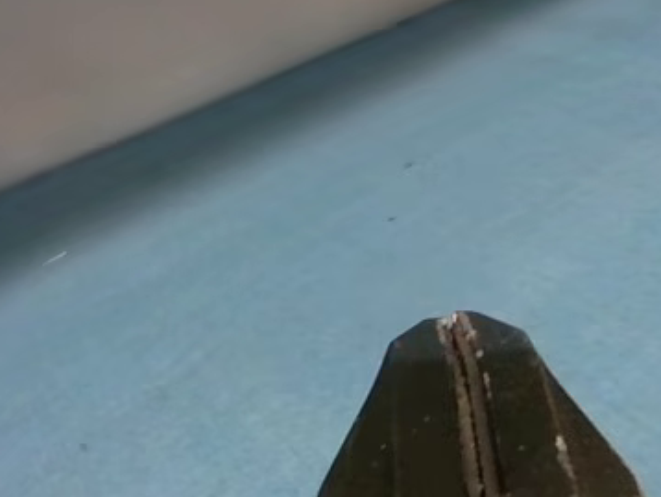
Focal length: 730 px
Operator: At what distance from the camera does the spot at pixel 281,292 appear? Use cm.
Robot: 33.0 cm
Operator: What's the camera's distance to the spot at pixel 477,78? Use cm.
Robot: 45.9 cm
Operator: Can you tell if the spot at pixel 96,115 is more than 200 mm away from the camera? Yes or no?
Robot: yes
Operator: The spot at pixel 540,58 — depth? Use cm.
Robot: 46.1 cm
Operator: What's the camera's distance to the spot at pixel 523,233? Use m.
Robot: 0.322 m
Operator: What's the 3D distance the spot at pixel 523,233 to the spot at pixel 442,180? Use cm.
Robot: 6.6 cm
